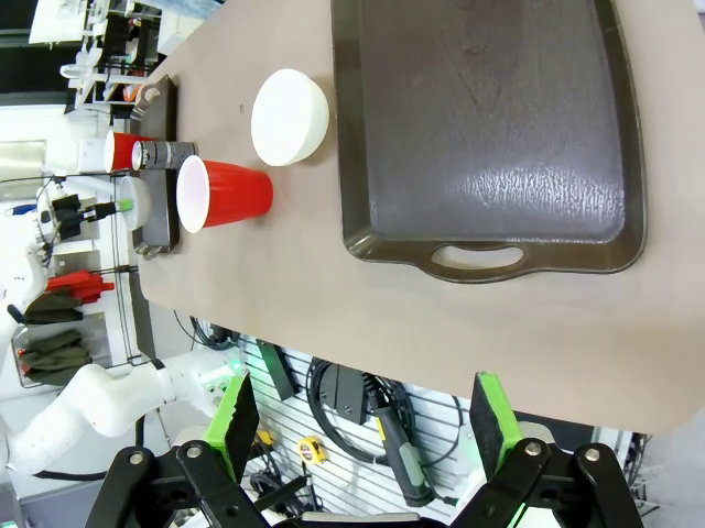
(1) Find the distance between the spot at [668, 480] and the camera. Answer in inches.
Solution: ~32.9 inches
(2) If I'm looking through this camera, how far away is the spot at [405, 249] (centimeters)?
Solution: ~37.8 centimeters
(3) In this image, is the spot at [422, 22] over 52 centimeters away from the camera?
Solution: No
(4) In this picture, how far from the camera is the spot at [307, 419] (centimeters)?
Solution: ~79.8 centimeters
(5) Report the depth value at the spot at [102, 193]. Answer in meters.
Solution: ~3.488 meters
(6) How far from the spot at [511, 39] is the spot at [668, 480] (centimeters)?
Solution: ~129.5 centimeters
